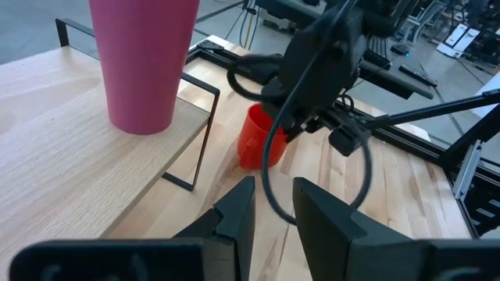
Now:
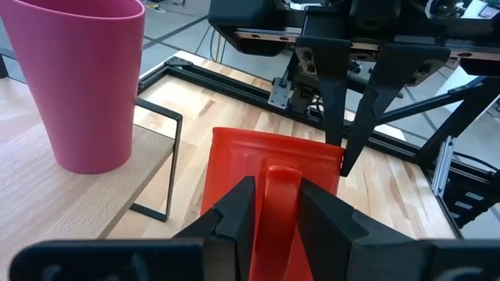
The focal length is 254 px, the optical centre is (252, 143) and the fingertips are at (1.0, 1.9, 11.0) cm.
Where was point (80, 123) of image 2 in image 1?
[135, 86]
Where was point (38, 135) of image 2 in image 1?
[95, 97]
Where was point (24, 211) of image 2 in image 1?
[80, 161]
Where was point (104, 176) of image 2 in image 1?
[148, 138]
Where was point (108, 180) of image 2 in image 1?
[153, 142]
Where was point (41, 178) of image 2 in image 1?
[98, 133]
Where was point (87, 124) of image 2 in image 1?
[141, 88]
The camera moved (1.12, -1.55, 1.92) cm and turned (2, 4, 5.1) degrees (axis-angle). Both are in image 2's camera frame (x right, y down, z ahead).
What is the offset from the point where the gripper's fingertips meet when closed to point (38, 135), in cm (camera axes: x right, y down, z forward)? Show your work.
Match in image 1: (95, 97)
Lens distortion: small
Without the rotation = (95, 97) rotated by (-2, -4, -5.1) degrees = (67, 120)
Shift in x = 67 - 38 = 29 px
Pixels from centre = 67 - 252 = -185 px
Depth = (focal length · move right - pixels from centre · move ahead) / shift = (254 · 1.12 - (-185) · 1.92) / 29 = (284.48 - (-355.2)) / 29 = 639.68 / 29 = 22.1 cm
Right of the camera ≈ -18.9 cm
Down from the camera ≈ -0.7 cm
From the fingertips = (right, down, depth) - fingertips = (-18.9, -0.7, 22.1) - (1.0, 1.9, 11.0) = (-19.9, -2.6, 11.1) cm
Is that point where the fingertips would close? no
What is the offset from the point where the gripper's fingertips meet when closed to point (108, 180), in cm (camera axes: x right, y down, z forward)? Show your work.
Match in image 1: (153, 142)
Lens distortion: small
Without the rotation = (153, 142) rotated by (-2, -4, -5.1) degrees = (133, 161)
Shift in x = 133 - 108 = 25 px
Pixels from centre = 133 - 252 = -119 px
Depth = (focal length · move right - pixels from centre · move ahead) / shift = (254 · 1.12 - (-119) · 1.92) / 25 = (284.48 - (-228.48)) / 25 = 512.96 / 25 = 20.5 cm
Right of the camera = (x - centre x) · depth / focal length = (108 - 252) · 20.5 / 254 = -11.6 cm
Down from the camera = (y - centre y) · depth / focal length = (180 - 143) · 20.5 / 254 = 3.0 cm
From the fingertips = (right, down, depth) - fingertips = (-11.6, 3.0, 20.5) - (1.0, 1.9, 11.0) = (-12.6, 1.1, 9.5) cm
Is that point where the fingertips would close? no
